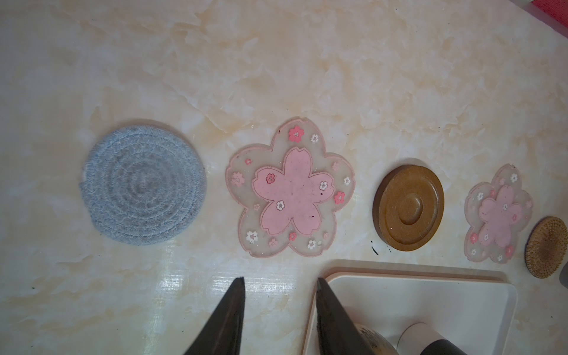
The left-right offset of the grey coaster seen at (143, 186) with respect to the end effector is 0.13 metres to the left.
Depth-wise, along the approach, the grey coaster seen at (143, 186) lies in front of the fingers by 0.10 metres.
